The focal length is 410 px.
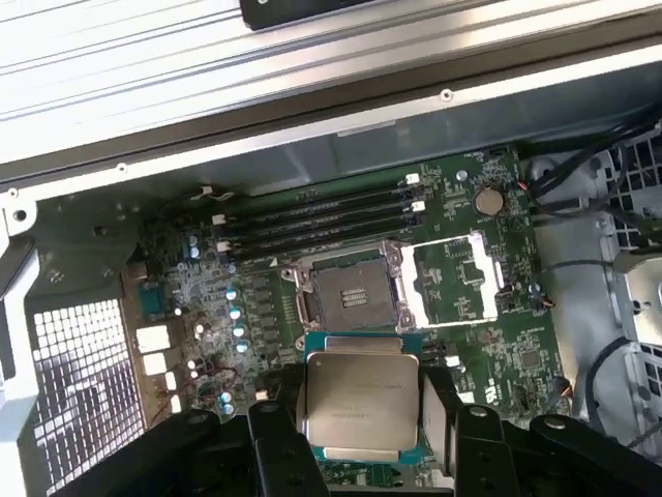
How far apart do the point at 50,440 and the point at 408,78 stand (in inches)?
9.61

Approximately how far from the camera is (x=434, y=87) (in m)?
0.16

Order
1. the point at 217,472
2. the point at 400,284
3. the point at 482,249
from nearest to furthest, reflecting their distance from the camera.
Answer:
the point at 217,472 → the point at 482,249 → the point at 400,284

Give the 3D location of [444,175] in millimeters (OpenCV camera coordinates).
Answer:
(85, -59, 310)

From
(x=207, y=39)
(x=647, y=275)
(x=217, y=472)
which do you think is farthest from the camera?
(x=207, y=39)

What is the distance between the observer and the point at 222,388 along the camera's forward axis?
1.046 ft

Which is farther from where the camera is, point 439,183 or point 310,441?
point 439,183

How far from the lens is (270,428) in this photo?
9.9 cm

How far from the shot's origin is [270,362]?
31.8 cm

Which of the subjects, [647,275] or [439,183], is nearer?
[647,275]

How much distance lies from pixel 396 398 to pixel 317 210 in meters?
0.19

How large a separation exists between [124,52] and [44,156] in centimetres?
22.9

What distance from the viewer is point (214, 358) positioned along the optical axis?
32.1cm

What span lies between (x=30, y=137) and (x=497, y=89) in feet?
1.26

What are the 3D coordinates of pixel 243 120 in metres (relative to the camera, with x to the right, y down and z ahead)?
(-0.036, -0.055, 0.168)

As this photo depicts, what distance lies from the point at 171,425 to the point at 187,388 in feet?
0.77

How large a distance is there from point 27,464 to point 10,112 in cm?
31.6

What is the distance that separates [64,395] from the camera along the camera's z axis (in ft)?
0.73

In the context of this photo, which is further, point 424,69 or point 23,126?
point 23,126

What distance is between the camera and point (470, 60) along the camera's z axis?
0.16 metres

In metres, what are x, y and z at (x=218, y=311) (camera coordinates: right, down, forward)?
(-0.088, 0.045, 0.319)

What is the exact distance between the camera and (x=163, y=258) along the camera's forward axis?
324 mm

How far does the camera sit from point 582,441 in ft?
0.32
